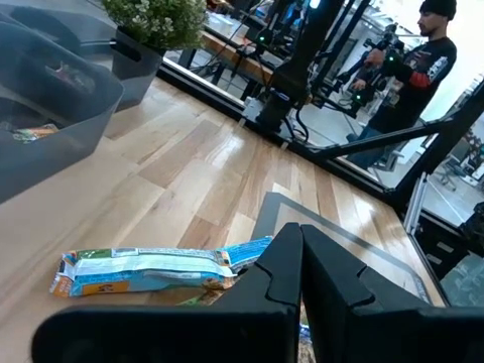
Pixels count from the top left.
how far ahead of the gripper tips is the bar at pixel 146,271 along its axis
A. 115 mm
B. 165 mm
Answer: A.
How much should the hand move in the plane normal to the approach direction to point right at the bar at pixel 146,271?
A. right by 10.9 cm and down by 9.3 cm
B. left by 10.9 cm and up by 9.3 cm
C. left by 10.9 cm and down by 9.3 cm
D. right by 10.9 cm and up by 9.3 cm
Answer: C.
